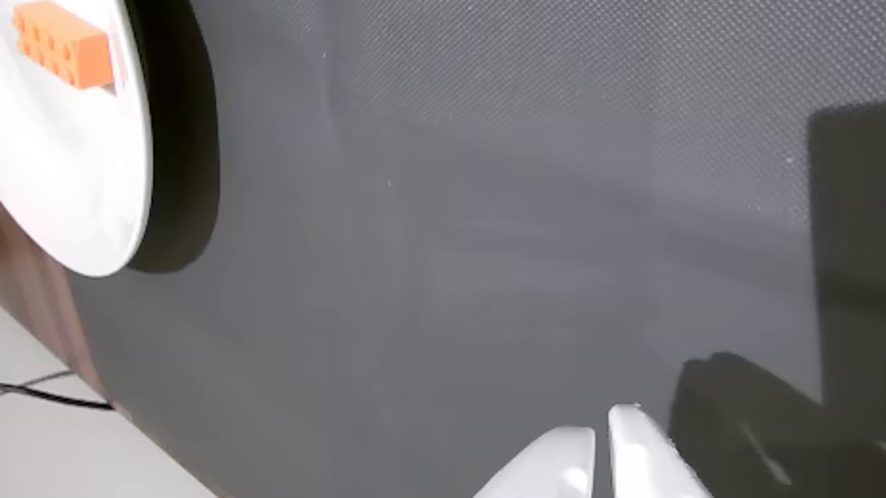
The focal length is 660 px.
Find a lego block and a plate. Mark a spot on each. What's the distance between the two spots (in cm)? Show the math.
Lego block: at (64, 45), depth ≈ 20.9 cm
Plate: at (41, 184), depth ≈ 28.3 cm
Gap in the image plane ≈ 7.4 cm
Depth gap = 28.3 - 20.9 = 7.4 cm
Straight-line distance = √(gap in the image plane² + depth gap²) = √(7.4² + 7.4²) = 10.5 cm
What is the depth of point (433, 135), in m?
0.143
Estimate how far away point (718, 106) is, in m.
0.102
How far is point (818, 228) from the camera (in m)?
0.100
